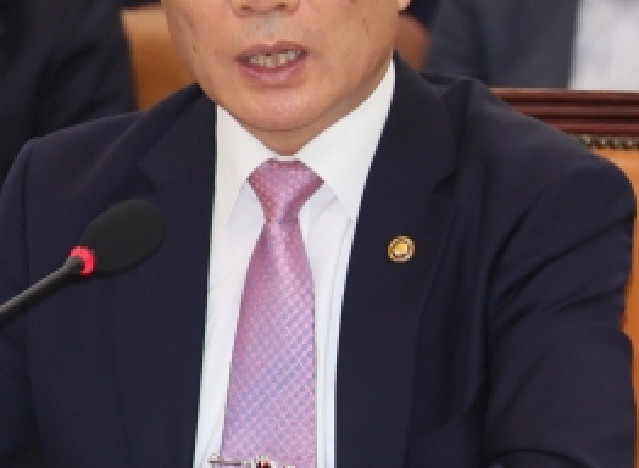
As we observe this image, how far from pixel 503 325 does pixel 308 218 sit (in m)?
0.28

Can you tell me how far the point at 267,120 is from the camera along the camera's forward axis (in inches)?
147

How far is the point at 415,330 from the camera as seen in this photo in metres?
3.63

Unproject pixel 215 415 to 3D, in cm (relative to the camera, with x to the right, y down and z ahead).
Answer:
(-8, 14, 372)

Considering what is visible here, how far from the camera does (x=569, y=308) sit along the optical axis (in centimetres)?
356

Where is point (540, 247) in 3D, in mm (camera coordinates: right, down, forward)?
(169, 10, 3609)

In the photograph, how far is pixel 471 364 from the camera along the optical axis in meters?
3.64

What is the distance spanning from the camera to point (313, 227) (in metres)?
3.82

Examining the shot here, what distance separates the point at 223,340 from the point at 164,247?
4.0 inches

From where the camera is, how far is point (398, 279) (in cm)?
369

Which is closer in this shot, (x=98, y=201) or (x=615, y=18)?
(x=98, y=201)

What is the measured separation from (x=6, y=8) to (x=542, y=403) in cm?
375

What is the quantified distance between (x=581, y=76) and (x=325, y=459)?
14.2 ft

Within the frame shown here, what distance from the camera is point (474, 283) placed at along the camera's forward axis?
3662 millimetres

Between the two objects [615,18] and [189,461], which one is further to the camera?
[615,18]

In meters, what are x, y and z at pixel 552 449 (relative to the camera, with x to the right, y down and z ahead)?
(0.17, 0.15, 3.37)

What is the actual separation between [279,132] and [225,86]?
115mm

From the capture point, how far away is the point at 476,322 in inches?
143

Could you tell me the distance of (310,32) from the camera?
3.70 metres

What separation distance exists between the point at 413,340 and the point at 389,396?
5 centimetres
